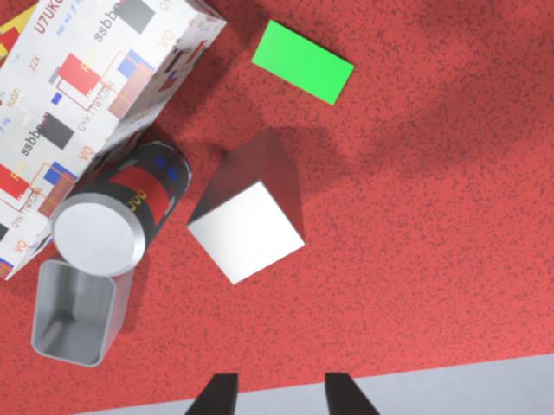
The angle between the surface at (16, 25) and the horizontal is 1 deg.
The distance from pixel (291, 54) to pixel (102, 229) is 0.180 m.
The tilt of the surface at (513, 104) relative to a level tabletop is 0 deg.
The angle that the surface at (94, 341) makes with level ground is 90 deg.
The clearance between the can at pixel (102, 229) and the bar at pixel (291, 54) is 0.094 m.
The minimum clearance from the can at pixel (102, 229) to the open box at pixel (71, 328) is 0.058 m.
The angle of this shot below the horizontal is 68 deg.
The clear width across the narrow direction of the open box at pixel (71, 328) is 0.058 m.
